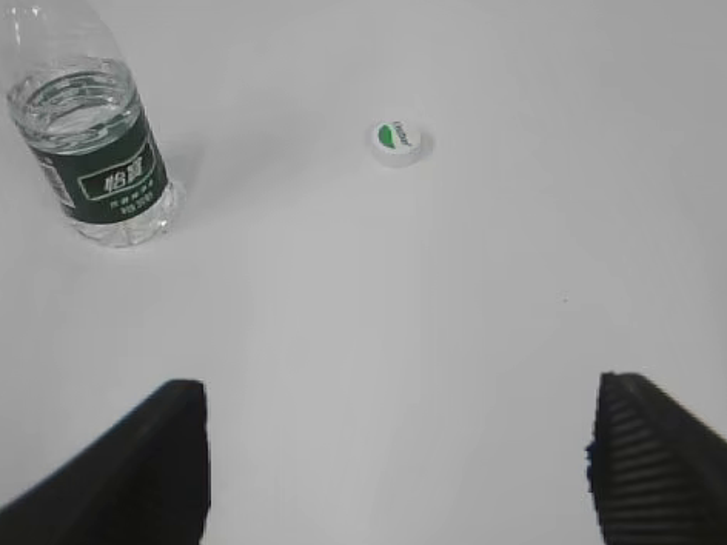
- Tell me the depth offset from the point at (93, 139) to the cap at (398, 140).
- 88 mm farther.
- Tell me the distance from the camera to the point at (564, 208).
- 439 mm.
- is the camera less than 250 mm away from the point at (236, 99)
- Nope.
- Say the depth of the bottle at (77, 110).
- Estimated at 363 mm.
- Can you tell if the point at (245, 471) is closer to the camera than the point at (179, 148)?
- Yep.
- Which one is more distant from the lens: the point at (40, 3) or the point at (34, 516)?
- The point at (40, 3) is more distant.
